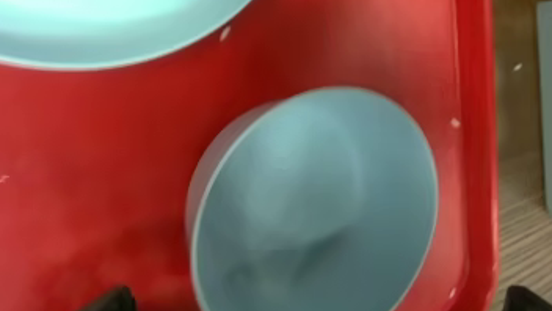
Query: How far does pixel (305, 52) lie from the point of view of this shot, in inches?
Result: About 9 inches from the camera.
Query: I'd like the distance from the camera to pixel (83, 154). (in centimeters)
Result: Pixel (83, 154) sits about 21 centimeters away.
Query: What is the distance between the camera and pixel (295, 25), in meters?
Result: Its depth is about 0.24 meters.
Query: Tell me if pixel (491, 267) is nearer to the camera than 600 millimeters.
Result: yep
